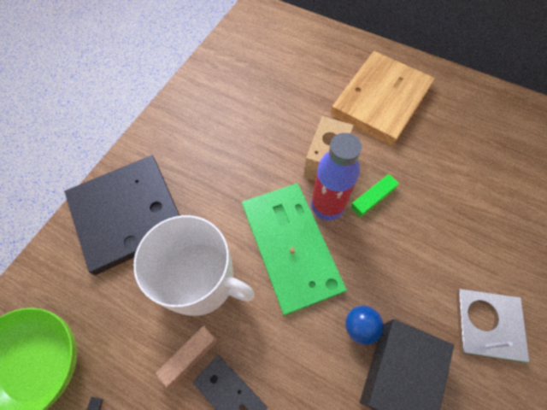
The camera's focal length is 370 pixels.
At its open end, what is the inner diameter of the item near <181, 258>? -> 88 mm
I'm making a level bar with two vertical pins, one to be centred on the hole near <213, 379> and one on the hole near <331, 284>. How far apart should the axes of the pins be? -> 161 mm
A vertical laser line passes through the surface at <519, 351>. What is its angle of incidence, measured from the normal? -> 0 degrees
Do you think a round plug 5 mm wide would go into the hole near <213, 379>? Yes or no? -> Yes
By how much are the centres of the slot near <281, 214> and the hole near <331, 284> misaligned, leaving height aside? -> 104 mm
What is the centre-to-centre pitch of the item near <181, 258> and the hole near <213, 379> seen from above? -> 109 mm
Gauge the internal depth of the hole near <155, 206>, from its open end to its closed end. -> 8 mm
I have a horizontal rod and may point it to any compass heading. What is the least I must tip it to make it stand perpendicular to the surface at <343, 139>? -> 90 degrees
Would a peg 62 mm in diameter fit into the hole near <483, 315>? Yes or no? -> No
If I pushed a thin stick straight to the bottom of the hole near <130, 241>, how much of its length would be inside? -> 3 mm
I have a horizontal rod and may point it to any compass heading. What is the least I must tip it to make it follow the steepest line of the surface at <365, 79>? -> 0 degrees
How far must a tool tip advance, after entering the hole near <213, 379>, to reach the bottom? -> 10 mm
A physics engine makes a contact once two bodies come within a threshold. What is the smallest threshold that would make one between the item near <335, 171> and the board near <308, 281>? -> 5 mm
